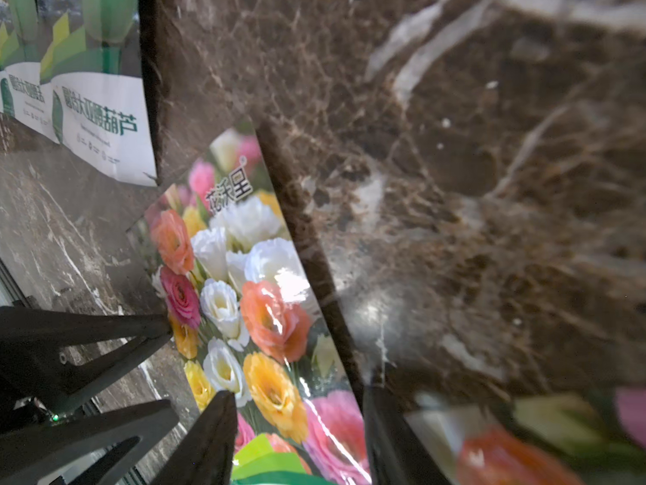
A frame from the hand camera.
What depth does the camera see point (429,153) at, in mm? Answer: 71 millimetres
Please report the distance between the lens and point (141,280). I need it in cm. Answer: 16.7 centimetres
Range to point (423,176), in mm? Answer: 73 millimetres
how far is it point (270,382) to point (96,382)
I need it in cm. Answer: 11.4 centimetres
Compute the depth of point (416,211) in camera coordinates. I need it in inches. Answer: 3.0 inches
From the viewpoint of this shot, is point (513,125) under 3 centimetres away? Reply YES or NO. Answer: NO
